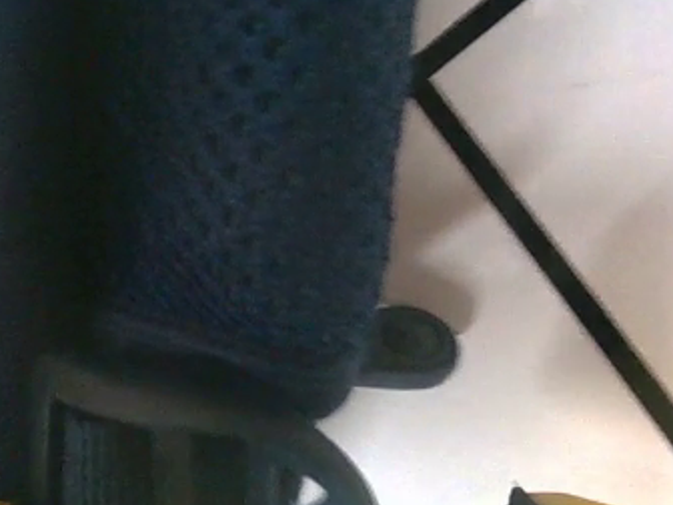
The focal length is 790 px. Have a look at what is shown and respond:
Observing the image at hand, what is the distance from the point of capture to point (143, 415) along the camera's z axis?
0.08 m

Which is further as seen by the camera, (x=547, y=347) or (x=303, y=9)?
(x=547, y=347)

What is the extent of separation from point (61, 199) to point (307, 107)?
31mm

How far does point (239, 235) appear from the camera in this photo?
8.9cm

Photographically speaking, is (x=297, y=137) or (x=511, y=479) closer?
(x=297, y=137)

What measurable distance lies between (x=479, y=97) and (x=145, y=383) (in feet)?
0.20

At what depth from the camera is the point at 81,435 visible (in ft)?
0.28

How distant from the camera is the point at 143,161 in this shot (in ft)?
0.30

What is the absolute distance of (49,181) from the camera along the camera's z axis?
0.293ft

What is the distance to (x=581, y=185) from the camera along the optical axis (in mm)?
110

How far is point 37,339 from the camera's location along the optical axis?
9.1 centimetres

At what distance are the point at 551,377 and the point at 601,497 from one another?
1.8cm

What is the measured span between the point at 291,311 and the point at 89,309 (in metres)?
0.03

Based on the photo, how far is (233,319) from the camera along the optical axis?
90 mm

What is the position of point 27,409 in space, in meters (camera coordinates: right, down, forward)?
(-0.037, 0.019, 0.091)

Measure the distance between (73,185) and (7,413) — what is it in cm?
2.9

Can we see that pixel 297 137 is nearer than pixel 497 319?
Yes

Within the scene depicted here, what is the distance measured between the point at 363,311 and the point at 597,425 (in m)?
0.04

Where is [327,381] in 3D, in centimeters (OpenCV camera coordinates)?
(-0.1, 1.5, 9.3)

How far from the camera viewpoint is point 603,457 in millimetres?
114

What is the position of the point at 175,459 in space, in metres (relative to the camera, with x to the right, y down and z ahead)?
(-0.018, 0.023, 0.085)
